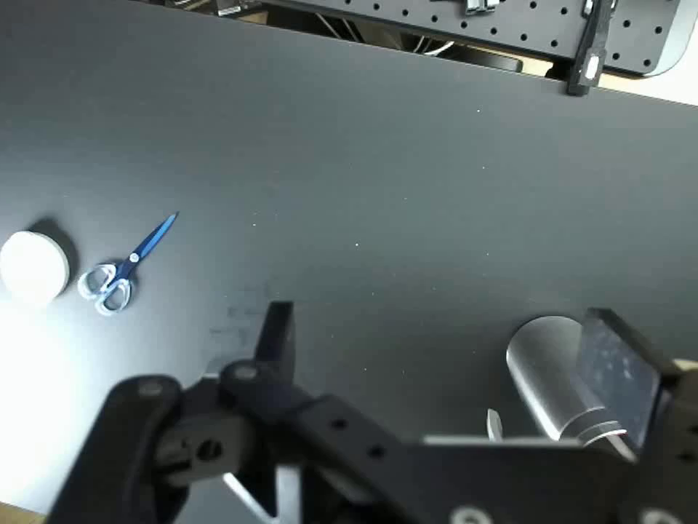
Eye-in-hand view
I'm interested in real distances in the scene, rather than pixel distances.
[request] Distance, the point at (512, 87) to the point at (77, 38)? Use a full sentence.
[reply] A straight line from the point at (512, 87) to the point at (77, 38) would be 18.9 inches long.
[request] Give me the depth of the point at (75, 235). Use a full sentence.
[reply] The camera's distance to the point at (75, 235) comes out to 25.7 inches.
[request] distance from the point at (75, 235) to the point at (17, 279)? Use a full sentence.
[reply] The point at (17, 279) lies at a distance from the point at (75, 235) of about 3.8 inches.
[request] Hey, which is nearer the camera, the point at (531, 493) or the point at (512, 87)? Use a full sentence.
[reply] Between the point at (531, 493) and the point at (512, 87), the lens is nearest to the point at (531, 493).
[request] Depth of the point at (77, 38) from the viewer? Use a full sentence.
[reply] The distance from the camera to the point at (77, 38) is 23.5 inches.
